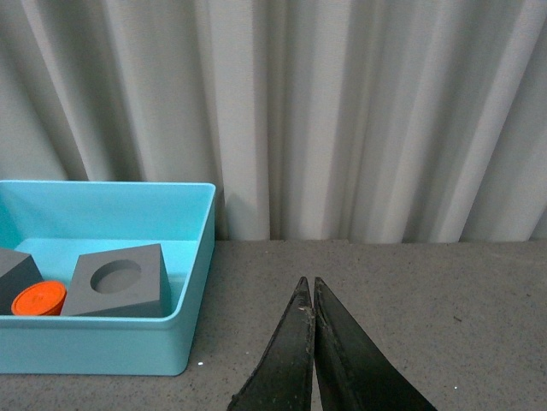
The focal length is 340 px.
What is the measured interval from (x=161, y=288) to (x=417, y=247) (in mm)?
394

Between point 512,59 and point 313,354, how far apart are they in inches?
18.30

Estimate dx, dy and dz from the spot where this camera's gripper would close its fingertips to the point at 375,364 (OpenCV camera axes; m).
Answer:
(0.012, 0.008, -0.034)

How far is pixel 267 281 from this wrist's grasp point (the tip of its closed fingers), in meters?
0.376

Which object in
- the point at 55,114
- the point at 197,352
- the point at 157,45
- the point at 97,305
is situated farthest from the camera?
the point at 55,114

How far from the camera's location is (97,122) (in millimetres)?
458

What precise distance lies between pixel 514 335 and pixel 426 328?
0.336 ft

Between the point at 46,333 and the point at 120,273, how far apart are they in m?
0.091

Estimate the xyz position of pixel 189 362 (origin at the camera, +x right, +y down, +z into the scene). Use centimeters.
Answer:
(-9.1, 16.4, 36.4)

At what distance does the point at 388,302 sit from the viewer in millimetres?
440

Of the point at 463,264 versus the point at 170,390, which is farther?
the point at 463,264

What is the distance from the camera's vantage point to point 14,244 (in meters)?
0.509

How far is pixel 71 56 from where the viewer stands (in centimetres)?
40.7

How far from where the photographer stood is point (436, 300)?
17.50 inches

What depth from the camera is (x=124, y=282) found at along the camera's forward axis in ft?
1.192

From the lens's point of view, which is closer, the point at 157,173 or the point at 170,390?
the point at 170,390

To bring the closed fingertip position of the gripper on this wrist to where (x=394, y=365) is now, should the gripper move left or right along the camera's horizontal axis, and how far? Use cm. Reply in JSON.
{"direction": "right", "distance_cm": 12.2}

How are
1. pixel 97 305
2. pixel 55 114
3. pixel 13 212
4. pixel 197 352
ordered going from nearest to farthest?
pixel 97 305 → pixel 197 352 → pixel 55 114 → pixel 13 212

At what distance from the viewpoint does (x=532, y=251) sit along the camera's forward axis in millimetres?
536

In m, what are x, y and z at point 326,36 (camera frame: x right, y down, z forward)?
(0.061, -0.202, 0.395)

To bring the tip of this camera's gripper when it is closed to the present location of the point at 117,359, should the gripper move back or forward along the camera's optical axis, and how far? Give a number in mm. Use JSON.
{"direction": "forward", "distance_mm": 227}

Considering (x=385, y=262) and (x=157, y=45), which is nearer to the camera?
(x=157, y=45)

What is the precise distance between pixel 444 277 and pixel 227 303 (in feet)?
1.002

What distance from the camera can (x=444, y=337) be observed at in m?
0.396

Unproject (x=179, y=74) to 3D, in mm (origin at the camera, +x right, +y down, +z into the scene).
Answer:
(-121, -173, 431)

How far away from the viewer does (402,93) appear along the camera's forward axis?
438 millimetres

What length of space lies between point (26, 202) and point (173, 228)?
0.216 metres
